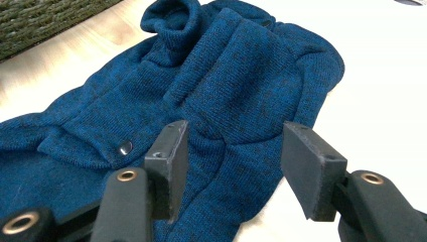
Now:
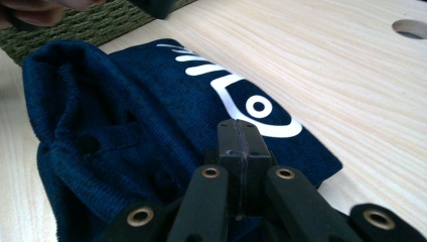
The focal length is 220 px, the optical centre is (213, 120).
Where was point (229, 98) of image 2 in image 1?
moved
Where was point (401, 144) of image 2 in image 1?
[386, 125]
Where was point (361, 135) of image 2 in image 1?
[341, 117]
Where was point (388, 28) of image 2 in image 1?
out of view
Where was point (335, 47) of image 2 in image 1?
[319, 17]
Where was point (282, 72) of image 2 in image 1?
hidden
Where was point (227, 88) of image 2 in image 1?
moved
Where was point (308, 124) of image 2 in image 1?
hidden
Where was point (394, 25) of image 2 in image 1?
out of view
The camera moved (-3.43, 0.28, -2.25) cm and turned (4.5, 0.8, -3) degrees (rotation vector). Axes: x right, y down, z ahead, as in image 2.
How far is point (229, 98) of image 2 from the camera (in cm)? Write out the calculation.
In image 1: it moved, so can't triangulate
Estimated depth ≈ 16.1 cm
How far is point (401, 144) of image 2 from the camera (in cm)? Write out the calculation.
In image 1: (386, 125)
Lens distortion: small
Without the rotation = (386, 125) rotated by (-4.5, -0.8, 3) degrees = (381, 151)
Shift in x = 381 - 401 = -20 px
Pixels from centre = 381 - 213 = 168 px
Depth = (focal length · move right - pixels from centre · move ahead) / shift = (220 · (-3.43) - 168 · (-2.25)) / (-20) = (-754.6 - (-378)) / (-20) = -376.6 / (-20) = 18.8 cm
